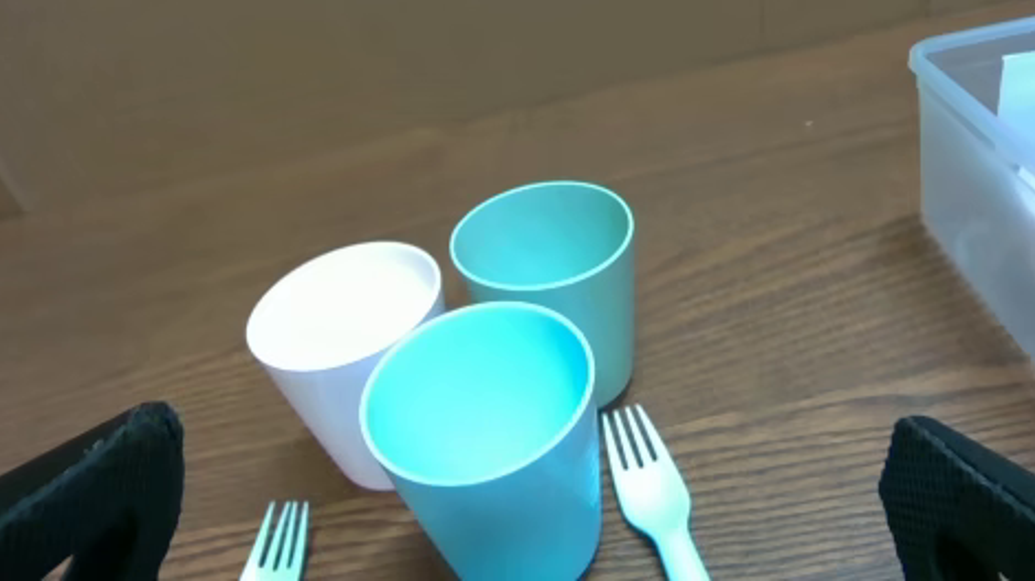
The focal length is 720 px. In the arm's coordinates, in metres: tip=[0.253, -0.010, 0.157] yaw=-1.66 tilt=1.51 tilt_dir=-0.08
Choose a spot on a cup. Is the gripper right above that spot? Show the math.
Cup: pixel (340, 309)
Going straight down, the gripper lands: below the picture
Offset right in the picture ≈ -0.104 m
Offset up in the picture ≈ 0.170 m
Picture right, in the arm's axes = (cos(yaw), sin(yaw)) = (cos(-1.66), sin(-1.66)) = (-0.089, -0.996)
Picture up, in the arm's axes = (-sin(yaw), cos(yaw)) = (0.996, -0.089)
Move = offset right × picture right + offset up × picture up = -0.104 × (-0.089, -0.996) + 0.170 × (0.996, -0.089) = (0.179, 0.088) m
New position = tip + move = (0.253, -0.010) + (0.179, 0.088) = (0.432, 0.078) m
Length of the move = √(0.179² + 0.088²) = 0.199 m
Lined up (within 0.02 m)? 0.199 ≥ 0.02, so no
